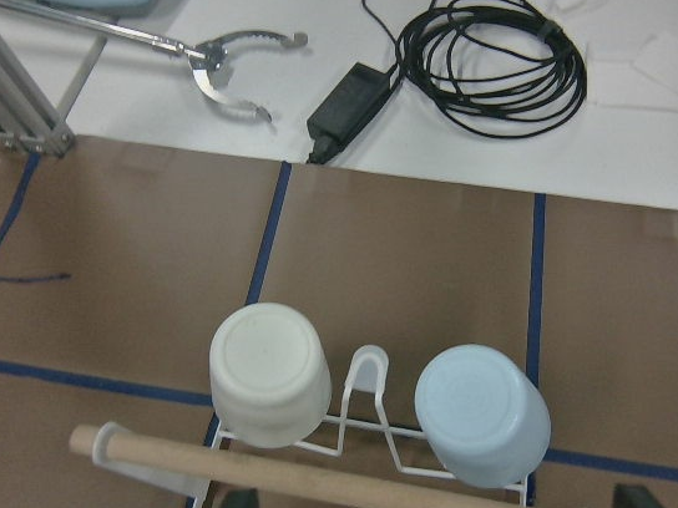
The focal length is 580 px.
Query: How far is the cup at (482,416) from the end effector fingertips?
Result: 0.137 meters
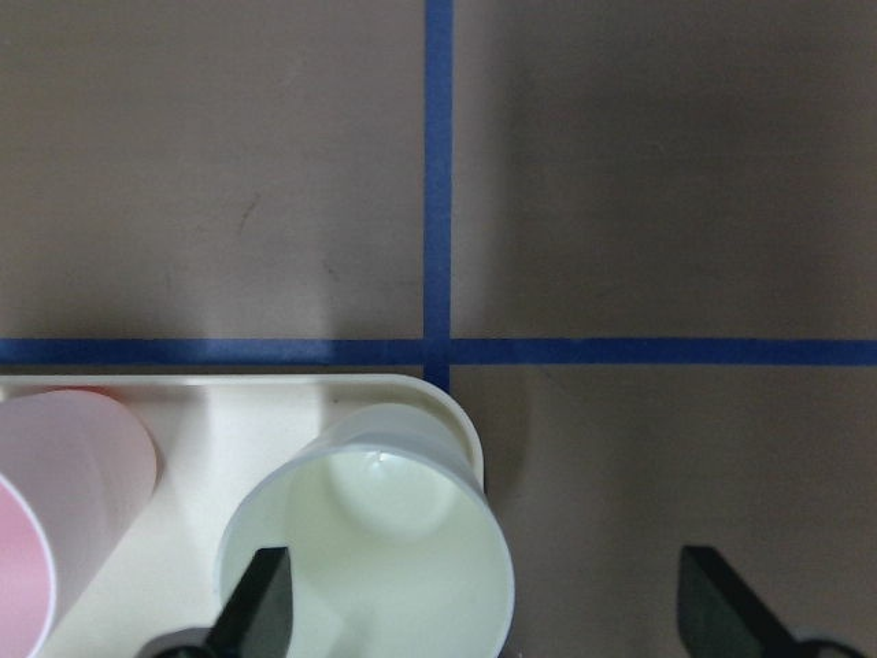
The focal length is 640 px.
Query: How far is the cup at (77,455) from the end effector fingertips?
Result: 0.125 meters
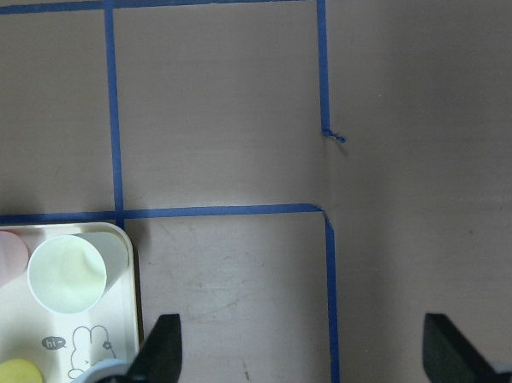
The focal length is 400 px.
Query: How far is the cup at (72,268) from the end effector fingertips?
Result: 0.378 meters
